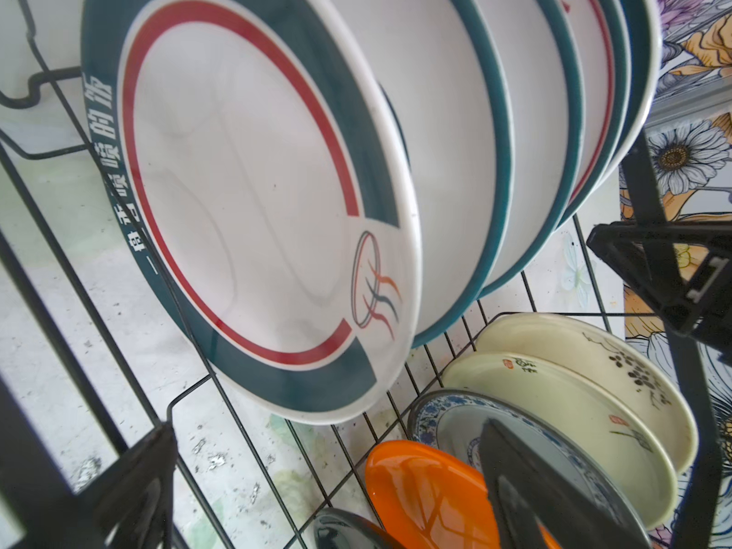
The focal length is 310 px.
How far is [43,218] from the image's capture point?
14.8 cm

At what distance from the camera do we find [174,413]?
0.601 feet

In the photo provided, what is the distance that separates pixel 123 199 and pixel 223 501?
18.7cm

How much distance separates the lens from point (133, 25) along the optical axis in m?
0.089

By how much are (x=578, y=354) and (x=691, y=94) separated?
0.649 m

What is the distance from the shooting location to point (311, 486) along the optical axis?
0.237m

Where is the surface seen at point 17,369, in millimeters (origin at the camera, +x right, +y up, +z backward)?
(-181, -47, -141)

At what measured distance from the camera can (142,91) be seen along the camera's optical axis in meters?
0.103

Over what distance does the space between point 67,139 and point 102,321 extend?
10.0 centimetres

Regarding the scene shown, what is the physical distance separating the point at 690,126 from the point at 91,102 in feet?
2.808

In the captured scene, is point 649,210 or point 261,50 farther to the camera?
point 649,210

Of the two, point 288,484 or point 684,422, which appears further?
point 288,484

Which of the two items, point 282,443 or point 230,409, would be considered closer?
point 230,409

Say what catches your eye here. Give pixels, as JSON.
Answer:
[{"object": "end white plate", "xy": [264, 204]}]

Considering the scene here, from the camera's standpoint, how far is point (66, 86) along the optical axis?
155mm

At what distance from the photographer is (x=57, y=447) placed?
5.90 inches

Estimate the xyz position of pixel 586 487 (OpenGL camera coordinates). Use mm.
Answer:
(115, -105, -182)

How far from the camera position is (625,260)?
0.805ft
